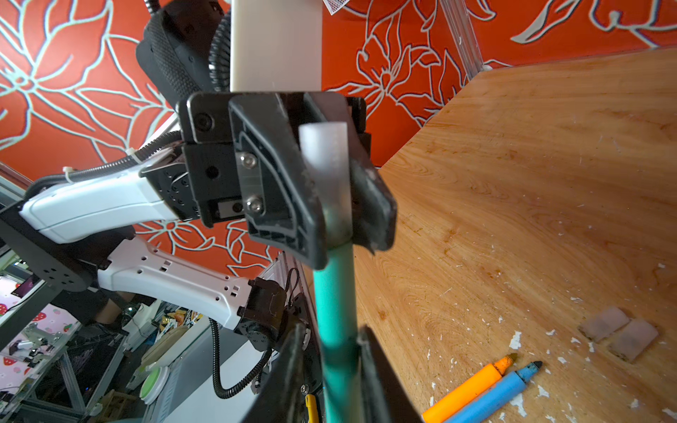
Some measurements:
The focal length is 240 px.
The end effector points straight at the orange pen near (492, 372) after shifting 174 mm right and 176 mm down.
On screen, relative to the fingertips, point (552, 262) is higher.
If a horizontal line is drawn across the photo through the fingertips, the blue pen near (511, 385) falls below it.
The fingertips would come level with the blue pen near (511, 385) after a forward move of 72 mm.
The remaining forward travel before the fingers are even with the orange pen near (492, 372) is 86 mm.
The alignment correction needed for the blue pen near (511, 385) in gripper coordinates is 183 mm right and 171 mm down.
